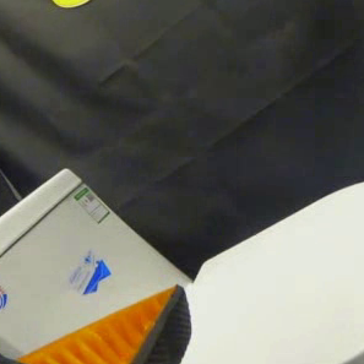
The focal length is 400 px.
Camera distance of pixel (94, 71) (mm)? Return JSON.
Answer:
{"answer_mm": 1136}
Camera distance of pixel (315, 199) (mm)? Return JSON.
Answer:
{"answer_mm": 1128}
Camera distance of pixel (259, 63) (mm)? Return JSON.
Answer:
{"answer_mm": 1026}
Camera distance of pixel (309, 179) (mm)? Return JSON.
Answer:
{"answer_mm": 1111}
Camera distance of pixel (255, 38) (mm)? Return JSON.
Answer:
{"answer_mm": 1007}
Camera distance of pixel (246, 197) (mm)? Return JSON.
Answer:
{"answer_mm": 1162}
